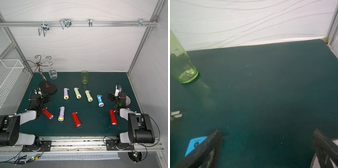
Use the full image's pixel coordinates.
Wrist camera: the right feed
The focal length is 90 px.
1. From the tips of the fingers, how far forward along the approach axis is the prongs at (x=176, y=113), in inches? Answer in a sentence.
The along-axis distance from the fingertips to the prongs at (x=176, y=113) works out to 4.7 inches.
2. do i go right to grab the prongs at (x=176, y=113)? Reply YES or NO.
NO
